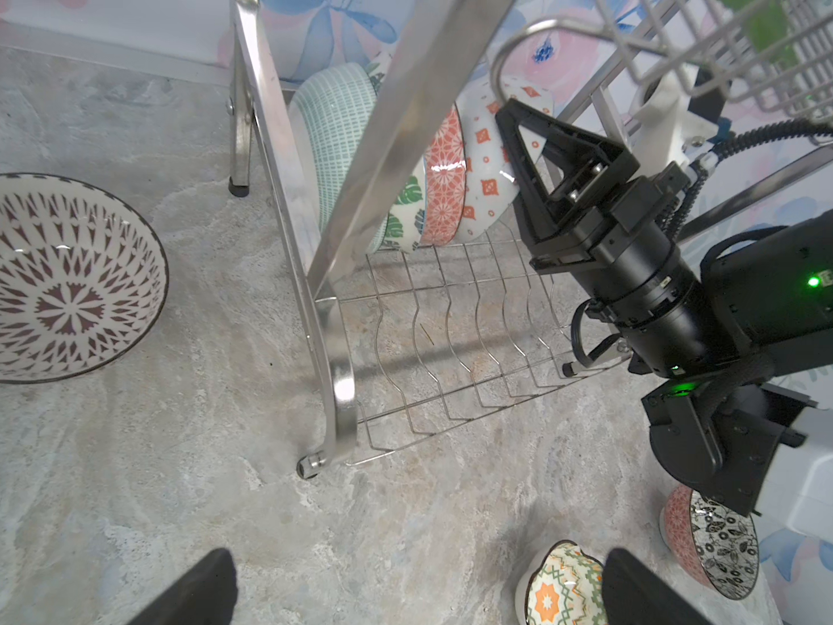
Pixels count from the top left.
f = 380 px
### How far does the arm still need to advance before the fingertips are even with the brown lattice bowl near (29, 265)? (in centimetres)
17.3

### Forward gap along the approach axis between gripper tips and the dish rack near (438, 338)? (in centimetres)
28.1

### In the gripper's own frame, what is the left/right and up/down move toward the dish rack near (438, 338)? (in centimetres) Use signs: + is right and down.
(+1.8, +7.4)

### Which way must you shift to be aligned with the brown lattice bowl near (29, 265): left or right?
left

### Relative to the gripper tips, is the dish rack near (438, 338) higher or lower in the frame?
higher

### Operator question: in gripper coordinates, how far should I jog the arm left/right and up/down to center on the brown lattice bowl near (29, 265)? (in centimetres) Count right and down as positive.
(-23.9, -2.6)

